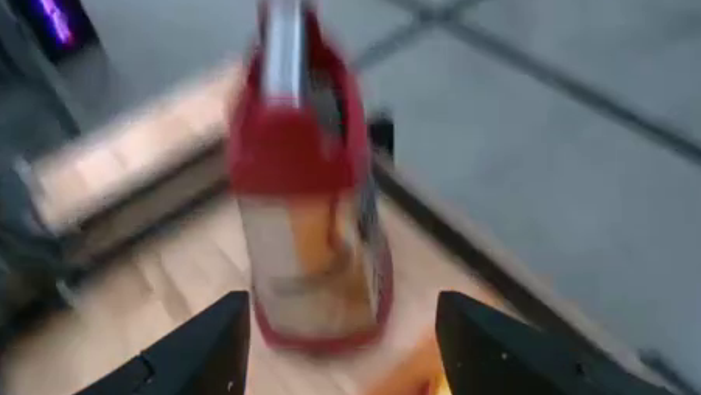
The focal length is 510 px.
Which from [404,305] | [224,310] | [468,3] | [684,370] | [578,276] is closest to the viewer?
[224,310]

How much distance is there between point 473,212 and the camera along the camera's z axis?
1.548 metres

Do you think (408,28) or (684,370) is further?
(408,28)

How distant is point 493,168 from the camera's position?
5.419 ft

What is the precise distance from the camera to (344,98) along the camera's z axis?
29.3 cm

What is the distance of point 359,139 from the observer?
0.292 meters

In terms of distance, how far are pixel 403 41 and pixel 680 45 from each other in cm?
99.6

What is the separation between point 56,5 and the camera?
6.464ft

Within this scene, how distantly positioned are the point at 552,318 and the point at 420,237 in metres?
0.138

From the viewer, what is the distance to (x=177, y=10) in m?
2.362

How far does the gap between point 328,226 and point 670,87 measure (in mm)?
1927

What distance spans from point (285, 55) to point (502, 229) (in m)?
1.335

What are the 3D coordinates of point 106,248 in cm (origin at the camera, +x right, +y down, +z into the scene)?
(-24.6, 5.1, 48.4)

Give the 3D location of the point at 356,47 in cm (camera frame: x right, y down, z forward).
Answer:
(1.9, -60.5, 209.4)

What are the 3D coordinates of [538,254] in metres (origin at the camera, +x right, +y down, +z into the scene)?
(0.519, 0.160, 1.450)

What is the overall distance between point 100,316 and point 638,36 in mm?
2168

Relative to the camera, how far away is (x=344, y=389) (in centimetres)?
40.4

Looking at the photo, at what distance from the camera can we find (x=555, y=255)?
56.89 inches

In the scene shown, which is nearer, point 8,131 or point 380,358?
point 380,358

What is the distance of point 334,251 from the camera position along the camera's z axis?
331 millimetres

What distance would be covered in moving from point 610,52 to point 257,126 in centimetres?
205.5

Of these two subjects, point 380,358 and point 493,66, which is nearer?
point 380,358

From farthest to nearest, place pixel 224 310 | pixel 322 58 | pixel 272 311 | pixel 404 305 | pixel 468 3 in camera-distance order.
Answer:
pixel 468 3 > pixel 404 305 > pixel 272 311 > pixel 322 58 > pixel 224 310
